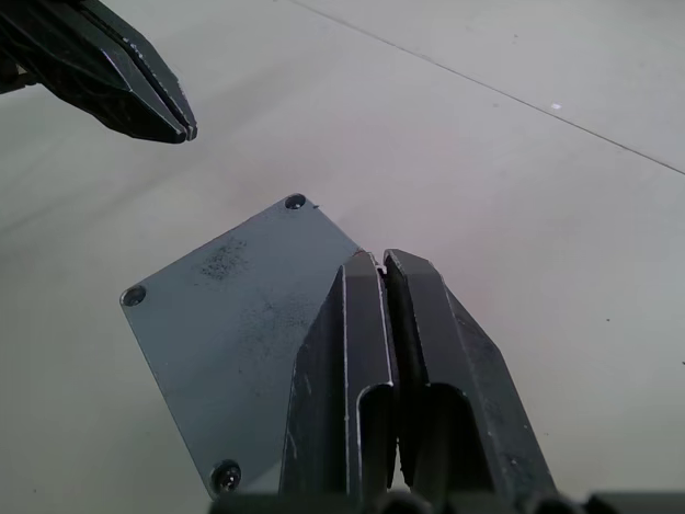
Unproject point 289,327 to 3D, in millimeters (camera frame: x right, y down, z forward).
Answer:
(-15, 20, 121)

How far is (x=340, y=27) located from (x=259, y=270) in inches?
11.43

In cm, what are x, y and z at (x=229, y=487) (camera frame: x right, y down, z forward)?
(-2.6, 5.3, 9.8)

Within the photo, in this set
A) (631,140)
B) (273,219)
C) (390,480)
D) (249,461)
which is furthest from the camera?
(631,140)

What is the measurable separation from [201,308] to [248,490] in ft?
0.17

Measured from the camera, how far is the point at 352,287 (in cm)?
7.6

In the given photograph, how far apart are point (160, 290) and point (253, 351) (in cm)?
4.2

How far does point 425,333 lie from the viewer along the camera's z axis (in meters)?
0.07

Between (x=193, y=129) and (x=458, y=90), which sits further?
(x=458, y=90)

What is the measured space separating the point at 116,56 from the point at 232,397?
0.335ft

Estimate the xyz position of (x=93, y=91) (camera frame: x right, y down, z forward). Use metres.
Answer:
(-0.075, -0.050, 0.128)

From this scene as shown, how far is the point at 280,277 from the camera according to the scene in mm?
131

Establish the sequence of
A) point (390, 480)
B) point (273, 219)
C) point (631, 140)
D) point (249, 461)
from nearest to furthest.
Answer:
point (390, 480)
point (249, 461)
point (273, 219)
point (631, 140)

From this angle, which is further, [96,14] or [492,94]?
[492,94]

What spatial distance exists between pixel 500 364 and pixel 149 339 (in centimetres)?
10.0

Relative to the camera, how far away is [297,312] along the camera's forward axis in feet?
0.40

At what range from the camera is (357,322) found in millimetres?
68

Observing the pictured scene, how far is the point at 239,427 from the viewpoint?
107 millimetres

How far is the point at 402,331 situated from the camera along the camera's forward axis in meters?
0.07

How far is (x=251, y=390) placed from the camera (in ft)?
0.37

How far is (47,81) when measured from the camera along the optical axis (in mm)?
129

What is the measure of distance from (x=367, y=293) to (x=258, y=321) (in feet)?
0.19

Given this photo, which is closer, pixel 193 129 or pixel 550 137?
pixel 193 129
